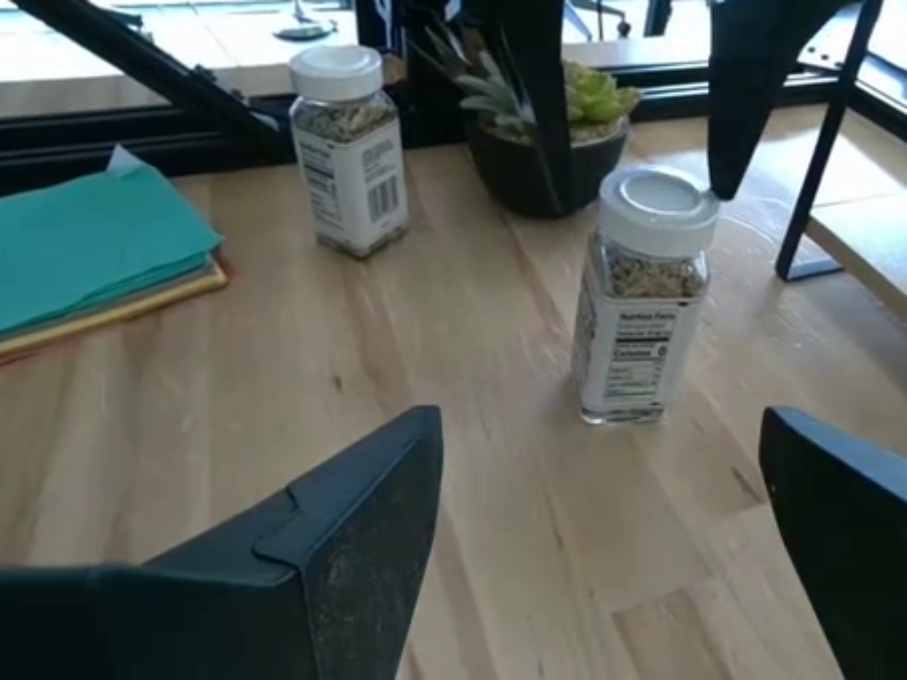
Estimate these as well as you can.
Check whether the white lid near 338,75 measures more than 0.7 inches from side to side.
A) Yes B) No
A) Yes
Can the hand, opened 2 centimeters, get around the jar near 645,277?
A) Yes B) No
B) No
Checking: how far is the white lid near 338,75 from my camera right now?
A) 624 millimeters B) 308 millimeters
B) 308 millimeters
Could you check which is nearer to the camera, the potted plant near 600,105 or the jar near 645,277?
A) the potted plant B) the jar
B) the jar
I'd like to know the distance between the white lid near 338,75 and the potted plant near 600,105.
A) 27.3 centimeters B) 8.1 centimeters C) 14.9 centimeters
C) 14.9 centimeters
